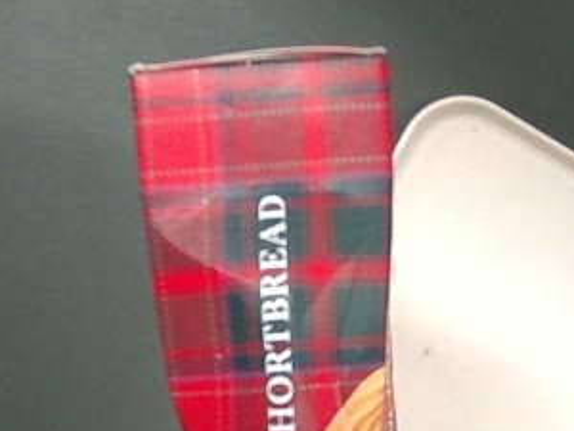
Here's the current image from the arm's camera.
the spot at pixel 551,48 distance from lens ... 15.6 in
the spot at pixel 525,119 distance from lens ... 15.6 in
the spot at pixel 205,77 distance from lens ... 4.9 in
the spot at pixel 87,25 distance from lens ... 15.7 in
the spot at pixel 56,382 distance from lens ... 15.5 in
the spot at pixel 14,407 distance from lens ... 15.5 in
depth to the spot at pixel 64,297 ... 15.6 in
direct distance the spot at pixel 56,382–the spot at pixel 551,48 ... 12.5 in
